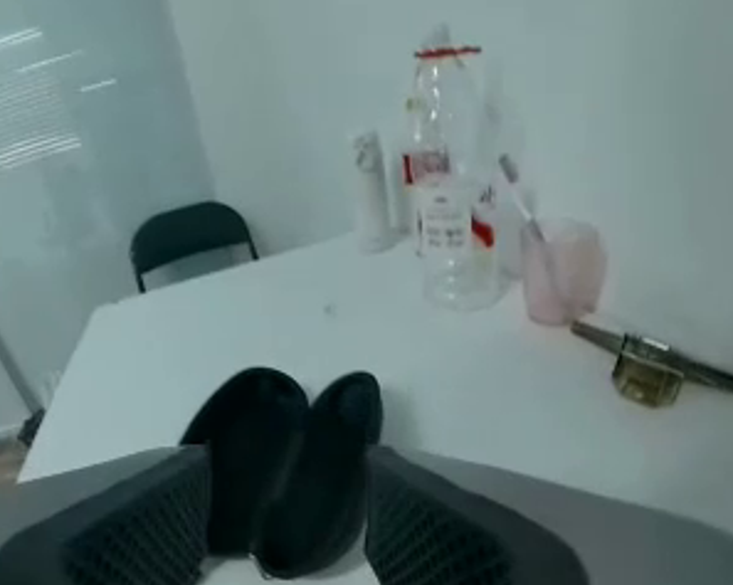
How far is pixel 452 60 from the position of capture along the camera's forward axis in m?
0.35

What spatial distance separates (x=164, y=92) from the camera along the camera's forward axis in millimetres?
1133

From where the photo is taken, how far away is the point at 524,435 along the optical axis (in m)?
0.28

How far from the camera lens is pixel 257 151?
1345 millimetres

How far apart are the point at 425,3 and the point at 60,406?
70.6cm

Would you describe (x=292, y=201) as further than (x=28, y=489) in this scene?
Yes

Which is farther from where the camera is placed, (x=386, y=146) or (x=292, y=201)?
(x=292, y=201)

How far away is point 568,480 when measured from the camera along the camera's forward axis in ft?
0.80

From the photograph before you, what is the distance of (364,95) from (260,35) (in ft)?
2.18

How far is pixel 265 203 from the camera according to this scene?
1.43m

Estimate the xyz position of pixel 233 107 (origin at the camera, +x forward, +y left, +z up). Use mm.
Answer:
(1243, 483, 705)

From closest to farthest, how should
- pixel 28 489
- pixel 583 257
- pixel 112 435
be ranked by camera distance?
pixel 28 489 < pixel 112 435 < pixel 583 257

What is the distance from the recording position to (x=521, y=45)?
35.2cm

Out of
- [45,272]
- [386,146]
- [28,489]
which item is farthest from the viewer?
[45,272]

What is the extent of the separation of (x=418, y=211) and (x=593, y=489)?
30.4cm

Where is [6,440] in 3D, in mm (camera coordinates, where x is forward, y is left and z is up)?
(1257, 1736, -798)

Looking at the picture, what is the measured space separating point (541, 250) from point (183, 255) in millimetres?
1224

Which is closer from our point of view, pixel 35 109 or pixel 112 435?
pixel 112 435

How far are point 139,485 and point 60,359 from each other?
5.834 feet

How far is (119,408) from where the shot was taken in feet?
1.11

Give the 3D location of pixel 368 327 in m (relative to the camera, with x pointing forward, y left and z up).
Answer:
(0.450, -0.004, -0.041)

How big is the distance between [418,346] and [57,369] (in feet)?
5.52

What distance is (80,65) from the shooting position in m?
0.95
